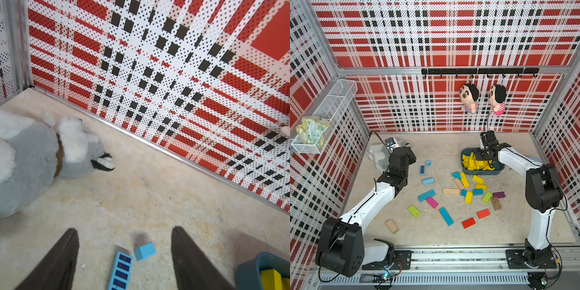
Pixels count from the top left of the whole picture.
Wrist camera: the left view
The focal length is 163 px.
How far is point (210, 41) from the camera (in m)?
0.341
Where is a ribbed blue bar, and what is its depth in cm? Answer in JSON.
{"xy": [120, 271], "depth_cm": 26.3}
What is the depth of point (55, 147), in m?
0.275
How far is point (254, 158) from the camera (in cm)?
50.3
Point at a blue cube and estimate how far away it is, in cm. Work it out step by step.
Position in the image: (144, 250)
Edge pixels: (135, 256), (154, 247)
Apparent size = sqrt((154 - 135)^2 + (256 - 247)^2) = 21 px
True size: about 3.7 cm
Distance = focal length * true size / apparent size = 163 * 3.7 / 21 = 28.7 cm
